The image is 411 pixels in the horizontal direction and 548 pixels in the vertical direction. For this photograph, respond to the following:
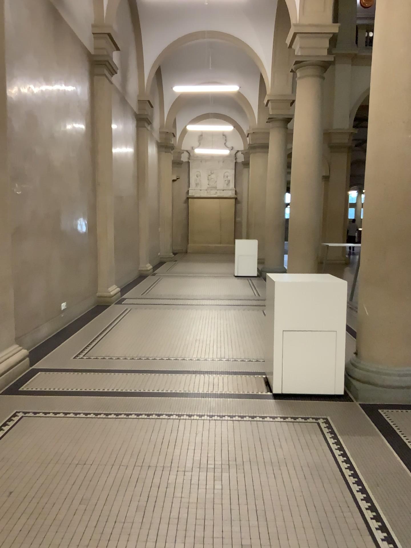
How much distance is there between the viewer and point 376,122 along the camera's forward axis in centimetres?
376

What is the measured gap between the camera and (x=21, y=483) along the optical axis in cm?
258

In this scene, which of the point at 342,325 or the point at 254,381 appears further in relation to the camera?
the point at 254,381

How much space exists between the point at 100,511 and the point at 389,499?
1.53 metres

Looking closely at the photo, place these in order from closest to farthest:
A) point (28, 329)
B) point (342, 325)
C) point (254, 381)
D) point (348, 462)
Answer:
point (348, 462) → point (342, 325) → point (254, 381) → point (28, 329)

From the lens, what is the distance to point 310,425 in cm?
332

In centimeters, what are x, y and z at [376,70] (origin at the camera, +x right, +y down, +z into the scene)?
(139, -164, 373)

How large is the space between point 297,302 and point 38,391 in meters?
2.34

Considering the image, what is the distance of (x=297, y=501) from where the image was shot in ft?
8.00

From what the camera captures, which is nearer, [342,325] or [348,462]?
[348,462]

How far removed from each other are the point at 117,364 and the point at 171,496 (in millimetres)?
2359

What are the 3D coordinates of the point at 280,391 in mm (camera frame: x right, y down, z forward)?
(635, 1024, 3928)

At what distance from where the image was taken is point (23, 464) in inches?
109

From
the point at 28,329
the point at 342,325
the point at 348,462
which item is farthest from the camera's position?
the point at 28,329

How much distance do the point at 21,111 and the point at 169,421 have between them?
3.34m

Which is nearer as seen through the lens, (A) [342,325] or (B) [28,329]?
(A) [342,325]

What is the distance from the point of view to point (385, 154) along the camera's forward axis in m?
3.74

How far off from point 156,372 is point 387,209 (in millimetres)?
2576

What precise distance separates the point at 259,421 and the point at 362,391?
107 centimetres

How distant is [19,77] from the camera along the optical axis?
4.52 metres

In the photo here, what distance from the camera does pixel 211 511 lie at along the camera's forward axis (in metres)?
2.35

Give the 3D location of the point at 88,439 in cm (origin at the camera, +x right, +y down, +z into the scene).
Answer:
(-81, 113, 311)

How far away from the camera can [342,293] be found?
3836 millimetres
